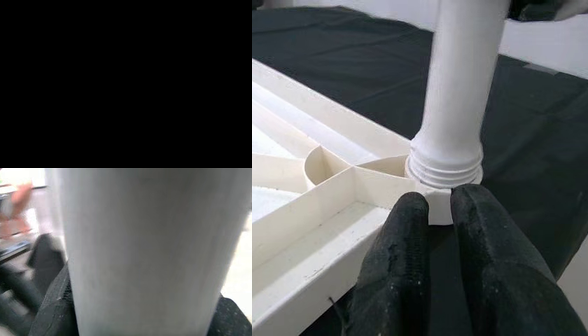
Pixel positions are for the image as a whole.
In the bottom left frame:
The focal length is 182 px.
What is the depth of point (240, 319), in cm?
6.2
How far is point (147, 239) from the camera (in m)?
0.048
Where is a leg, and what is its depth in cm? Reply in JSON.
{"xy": [146, 224], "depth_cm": 4.6}
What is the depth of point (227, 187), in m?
0.044
